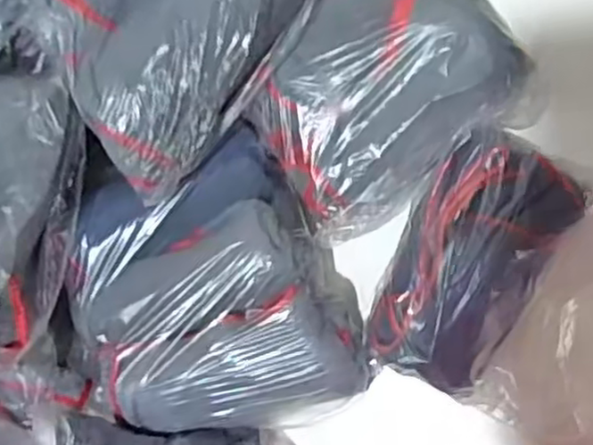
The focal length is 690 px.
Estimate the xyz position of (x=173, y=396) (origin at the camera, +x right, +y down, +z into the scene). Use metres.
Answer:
(-0.083, 0.120, 0.478)

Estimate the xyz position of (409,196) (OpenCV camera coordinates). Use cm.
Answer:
(7.9, -1.7, 47.4)

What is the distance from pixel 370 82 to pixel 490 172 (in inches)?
3.88

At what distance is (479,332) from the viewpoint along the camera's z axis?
0.451 m

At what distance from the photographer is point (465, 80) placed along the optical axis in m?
0.445

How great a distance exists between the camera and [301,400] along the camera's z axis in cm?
47.1

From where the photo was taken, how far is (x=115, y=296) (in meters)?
0.497

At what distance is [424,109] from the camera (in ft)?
1.480

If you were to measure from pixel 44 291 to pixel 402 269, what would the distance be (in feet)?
0.797

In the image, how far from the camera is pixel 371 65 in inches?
18.04

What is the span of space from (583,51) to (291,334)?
287 millimetres

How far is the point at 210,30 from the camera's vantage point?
1.435ft

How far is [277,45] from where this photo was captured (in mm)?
463

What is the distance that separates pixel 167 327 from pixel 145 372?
3.5cm

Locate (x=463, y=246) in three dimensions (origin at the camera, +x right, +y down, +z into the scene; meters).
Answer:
(0.111, 0.016, 0.448)

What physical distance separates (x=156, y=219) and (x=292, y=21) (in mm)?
161

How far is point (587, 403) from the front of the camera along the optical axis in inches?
18.48

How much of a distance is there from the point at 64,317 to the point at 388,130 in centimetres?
26.4
